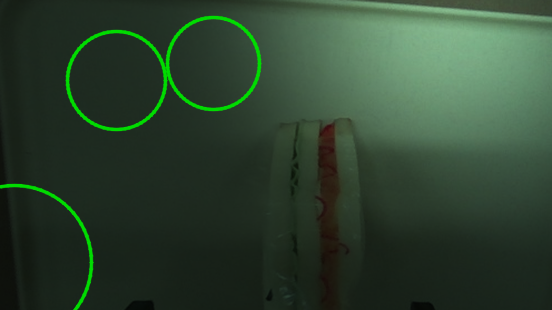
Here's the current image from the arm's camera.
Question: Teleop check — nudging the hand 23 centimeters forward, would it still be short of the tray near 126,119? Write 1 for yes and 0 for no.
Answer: 0

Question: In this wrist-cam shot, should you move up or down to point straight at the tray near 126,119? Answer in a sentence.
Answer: To point straight at the tray near 126,119, the robot's hand shifts in its camera picture up.

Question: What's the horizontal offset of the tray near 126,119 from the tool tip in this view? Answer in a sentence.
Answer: The left/right displacement of the tray near 126,119 relative to the tool tip is 10.7 centimeters left.

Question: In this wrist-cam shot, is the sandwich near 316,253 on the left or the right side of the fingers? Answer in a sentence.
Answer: To reach the sandwich near 316,253, the hand has to go right.

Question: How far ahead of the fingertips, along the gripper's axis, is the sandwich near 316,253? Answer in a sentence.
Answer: The along-axis distance from the fingertips to the sandwich near 316,253 works out to 6.4 centimeters.

